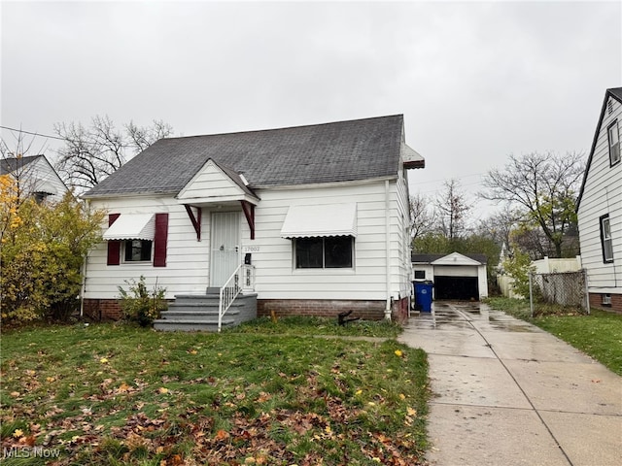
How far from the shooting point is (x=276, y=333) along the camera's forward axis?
873 centimetres

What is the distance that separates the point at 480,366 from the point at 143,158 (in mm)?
13322

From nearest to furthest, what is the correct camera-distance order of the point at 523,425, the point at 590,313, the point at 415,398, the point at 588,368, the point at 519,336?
1. the point at 523,425
2. the point at 415,398
3. the point at 588,368
4. the point at 519,336
5. the point at 590,313

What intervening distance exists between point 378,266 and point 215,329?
14.6ft

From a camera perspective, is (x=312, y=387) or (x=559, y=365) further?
(x=559, y=365)

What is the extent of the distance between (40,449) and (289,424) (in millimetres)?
1979

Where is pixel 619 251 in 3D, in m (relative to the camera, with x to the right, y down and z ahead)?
(9.43, 0.58, 11.66)

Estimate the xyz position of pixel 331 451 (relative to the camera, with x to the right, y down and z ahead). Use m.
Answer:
(0.17, 1.83, 3.18)

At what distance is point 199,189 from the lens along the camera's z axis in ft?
34.9

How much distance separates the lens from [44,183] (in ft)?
69.7

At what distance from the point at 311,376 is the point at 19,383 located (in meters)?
3.56

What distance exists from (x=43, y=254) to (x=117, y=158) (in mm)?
20355

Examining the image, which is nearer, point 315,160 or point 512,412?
point 512,412

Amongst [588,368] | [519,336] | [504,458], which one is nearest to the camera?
[504,458]

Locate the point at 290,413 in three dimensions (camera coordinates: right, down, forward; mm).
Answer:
(-212, 1829, 3867)

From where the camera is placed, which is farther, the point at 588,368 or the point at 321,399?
the point at 588,368

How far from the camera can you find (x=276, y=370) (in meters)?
5.10

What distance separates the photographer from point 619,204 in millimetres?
11711

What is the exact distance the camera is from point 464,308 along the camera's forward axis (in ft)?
60.0

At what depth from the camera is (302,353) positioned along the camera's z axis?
610cm

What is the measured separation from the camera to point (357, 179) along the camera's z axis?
33.9ft

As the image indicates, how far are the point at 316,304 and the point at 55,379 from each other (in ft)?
21.4

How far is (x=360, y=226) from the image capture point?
10.3 metres
